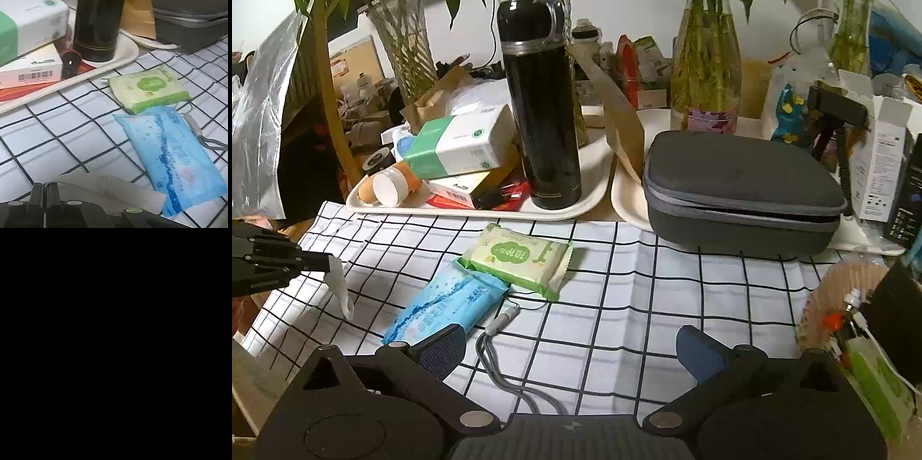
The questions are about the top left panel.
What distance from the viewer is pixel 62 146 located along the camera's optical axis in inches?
10.09

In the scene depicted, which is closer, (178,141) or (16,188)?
(16,188)

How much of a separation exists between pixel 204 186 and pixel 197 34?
27.2 centimetres

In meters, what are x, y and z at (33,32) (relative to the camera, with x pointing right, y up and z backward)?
(-0.087, 0.093, -0.287)

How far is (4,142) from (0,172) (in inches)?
1.40

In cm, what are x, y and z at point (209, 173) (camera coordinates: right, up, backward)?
(9.8, -5.7, -25.6)

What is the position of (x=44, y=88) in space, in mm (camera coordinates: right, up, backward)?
(-77, 29, -295)

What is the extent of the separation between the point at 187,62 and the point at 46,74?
0.813 feet

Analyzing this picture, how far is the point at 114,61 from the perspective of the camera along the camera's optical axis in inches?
14.56

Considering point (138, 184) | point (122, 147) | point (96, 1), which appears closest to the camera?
point (138, 184)

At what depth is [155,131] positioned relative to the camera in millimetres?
281

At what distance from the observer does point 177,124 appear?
298 millimetres

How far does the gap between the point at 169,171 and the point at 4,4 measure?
25.4 cm

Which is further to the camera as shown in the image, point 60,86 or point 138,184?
point 60,86

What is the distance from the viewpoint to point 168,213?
226 millimetres

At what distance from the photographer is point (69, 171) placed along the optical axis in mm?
236

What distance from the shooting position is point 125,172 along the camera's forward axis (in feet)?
0.820

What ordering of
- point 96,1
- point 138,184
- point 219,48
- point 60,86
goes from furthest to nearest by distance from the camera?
point 219,48 > point 96,1 > point 60,86 > point 138,184

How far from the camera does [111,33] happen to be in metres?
0.373

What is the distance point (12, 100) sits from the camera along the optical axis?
26.9 cm

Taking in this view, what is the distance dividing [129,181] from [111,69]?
0.166 metres

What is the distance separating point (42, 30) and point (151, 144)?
17.5 centimetres

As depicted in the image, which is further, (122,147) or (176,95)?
(176,95)
